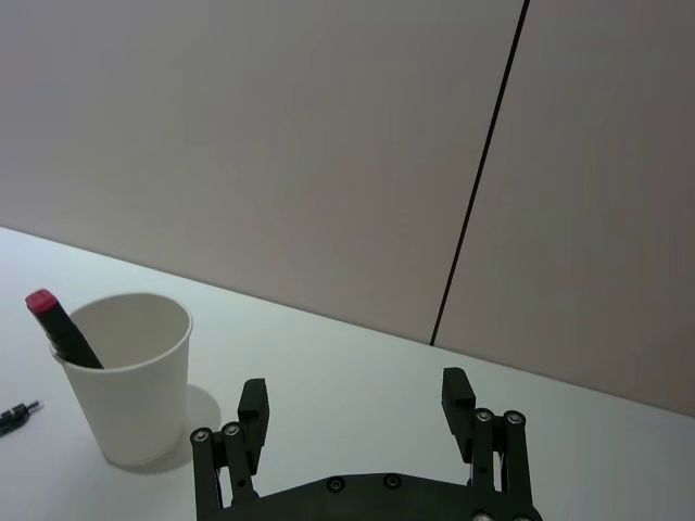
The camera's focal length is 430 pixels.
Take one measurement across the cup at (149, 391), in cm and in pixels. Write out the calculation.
Real span ~ 12.9 cm
Edges: (103, 299), (176, 443)
Apparent span = sqrt((176 - 103)**2 + (443 - 299)**2) = 161 px
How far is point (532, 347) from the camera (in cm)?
46.0
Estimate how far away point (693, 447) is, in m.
0.417
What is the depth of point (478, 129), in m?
0.377
